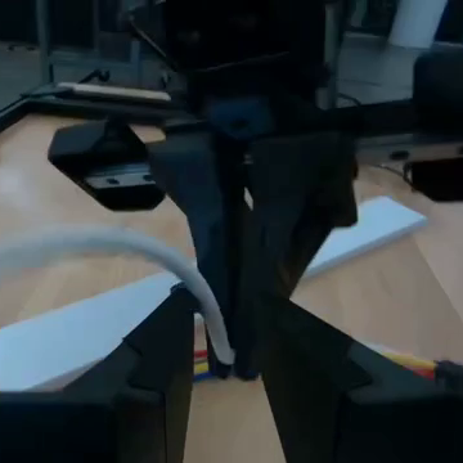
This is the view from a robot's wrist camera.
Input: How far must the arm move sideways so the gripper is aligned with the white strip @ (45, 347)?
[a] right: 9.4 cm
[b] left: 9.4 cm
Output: b
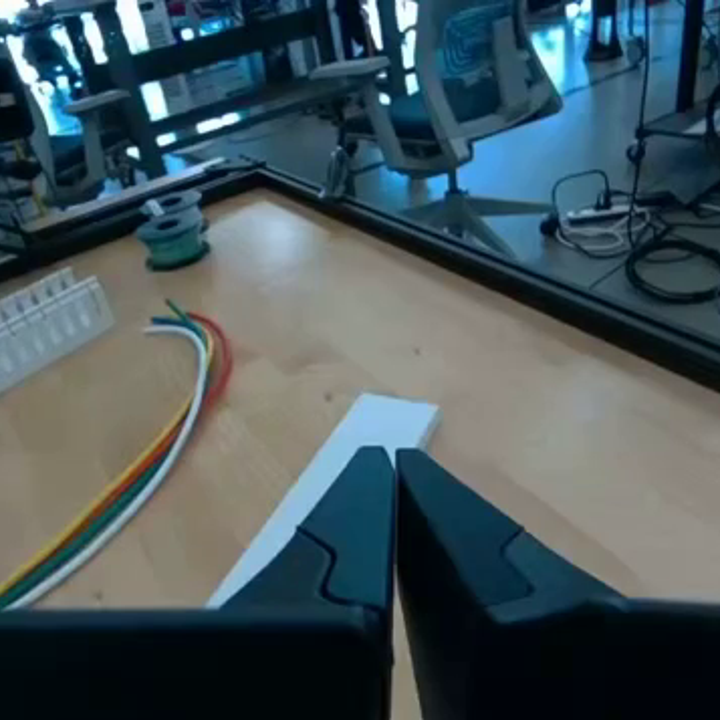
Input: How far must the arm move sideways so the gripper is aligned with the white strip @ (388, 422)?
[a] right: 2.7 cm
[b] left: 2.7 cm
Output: a
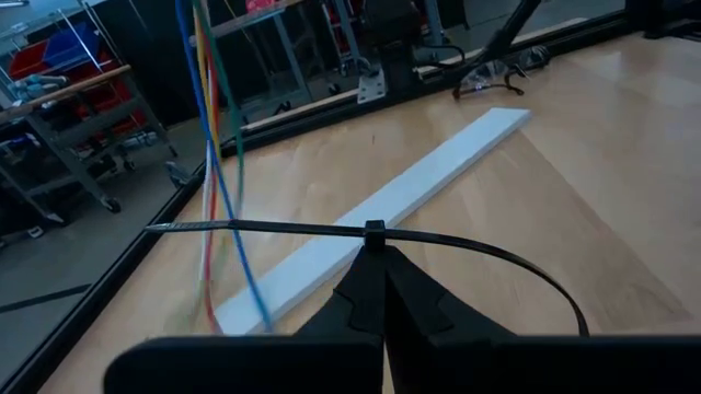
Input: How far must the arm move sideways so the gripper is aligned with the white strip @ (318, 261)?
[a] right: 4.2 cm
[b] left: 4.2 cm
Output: b
